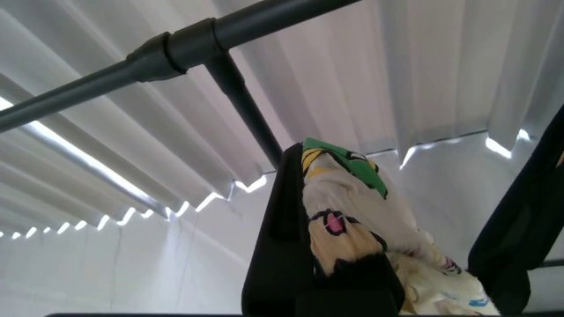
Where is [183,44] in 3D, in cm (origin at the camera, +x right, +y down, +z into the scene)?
(-8.1, -9.8, 24.2)

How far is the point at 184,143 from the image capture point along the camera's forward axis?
1.293 meters

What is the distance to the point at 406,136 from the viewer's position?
1230 mm

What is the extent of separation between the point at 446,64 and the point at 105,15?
3.664 feet

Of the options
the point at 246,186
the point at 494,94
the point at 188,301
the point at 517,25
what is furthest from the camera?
the point at 246,186

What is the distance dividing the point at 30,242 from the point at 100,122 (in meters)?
1.488

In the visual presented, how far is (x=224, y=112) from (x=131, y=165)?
0.533 meters

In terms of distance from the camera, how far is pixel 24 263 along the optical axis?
1865 millimetres

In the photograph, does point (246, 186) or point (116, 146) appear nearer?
point (116, 146)

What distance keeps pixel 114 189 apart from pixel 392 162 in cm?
143.9

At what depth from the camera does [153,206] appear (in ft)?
5.217

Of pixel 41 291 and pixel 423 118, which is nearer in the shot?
pixel 423 118

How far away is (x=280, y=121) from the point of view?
1.159 meters

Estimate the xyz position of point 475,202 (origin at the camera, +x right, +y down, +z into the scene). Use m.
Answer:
(0.777, 0.170, 1.121)

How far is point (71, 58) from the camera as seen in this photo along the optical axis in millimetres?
921

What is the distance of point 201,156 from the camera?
1376mm

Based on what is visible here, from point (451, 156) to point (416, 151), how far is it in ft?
0.471

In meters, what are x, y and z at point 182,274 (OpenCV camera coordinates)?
(-0.473, 0.565, 1.407)

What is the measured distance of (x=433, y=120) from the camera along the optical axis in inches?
48.73

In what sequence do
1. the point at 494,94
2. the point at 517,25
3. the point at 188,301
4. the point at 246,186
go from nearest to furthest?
the point at 517,25 < the point at 494,94 < the point at 188,301 < the point at 246,186

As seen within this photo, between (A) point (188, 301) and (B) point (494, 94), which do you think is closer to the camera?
(B) point (494, 94)

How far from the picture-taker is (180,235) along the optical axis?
5.064ft

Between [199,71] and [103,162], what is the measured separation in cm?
65.9
